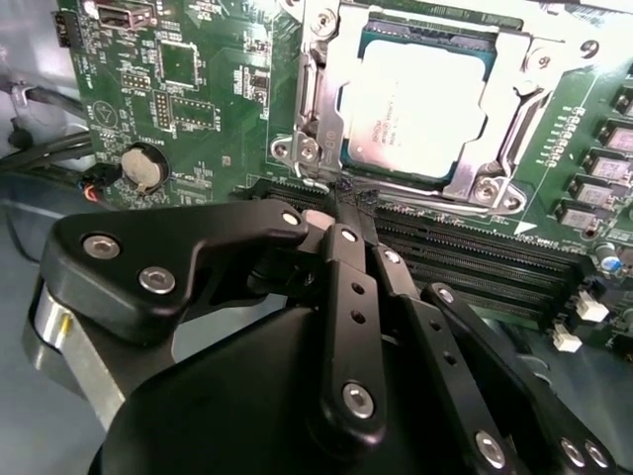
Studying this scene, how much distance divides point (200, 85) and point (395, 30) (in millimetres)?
79

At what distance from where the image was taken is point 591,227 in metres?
0.148

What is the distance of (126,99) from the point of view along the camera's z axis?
170 mm

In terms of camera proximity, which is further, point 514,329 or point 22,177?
point 22,177

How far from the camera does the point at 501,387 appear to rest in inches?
3.70

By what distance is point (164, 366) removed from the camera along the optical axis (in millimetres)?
69

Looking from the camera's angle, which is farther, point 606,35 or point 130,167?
point 130,167

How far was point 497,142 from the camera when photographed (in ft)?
0.446

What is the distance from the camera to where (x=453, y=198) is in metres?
0.151

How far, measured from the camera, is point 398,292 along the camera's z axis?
0.346 feet

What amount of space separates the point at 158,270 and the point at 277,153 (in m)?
0.101

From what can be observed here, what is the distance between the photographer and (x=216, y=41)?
14.5 centimetres

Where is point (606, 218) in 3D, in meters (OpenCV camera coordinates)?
(0.110, -0.006, 0.146)

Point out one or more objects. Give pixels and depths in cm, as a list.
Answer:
- lowered cpu cover [495,43]: 11.9 cm

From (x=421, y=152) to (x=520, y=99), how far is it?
35mm

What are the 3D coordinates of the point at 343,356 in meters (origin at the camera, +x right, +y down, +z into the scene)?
(0.005, 0.021, 0.069)

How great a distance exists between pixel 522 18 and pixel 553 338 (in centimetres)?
12.7
